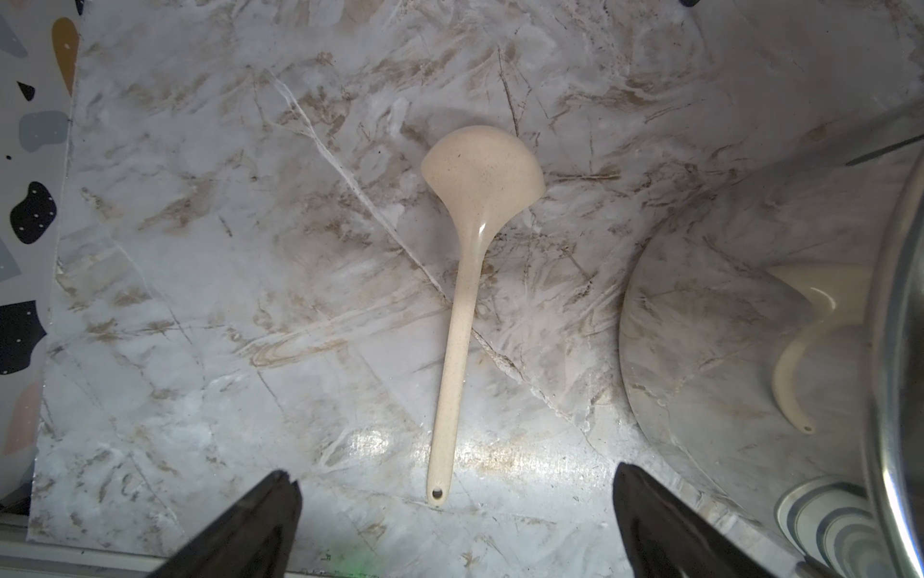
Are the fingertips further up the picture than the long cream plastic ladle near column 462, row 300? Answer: No.
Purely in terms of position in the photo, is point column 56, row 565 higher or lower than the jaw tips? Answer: Lower.
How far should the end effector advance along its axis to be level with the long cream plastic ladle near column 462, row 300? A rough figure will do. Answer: 14 centimeters.
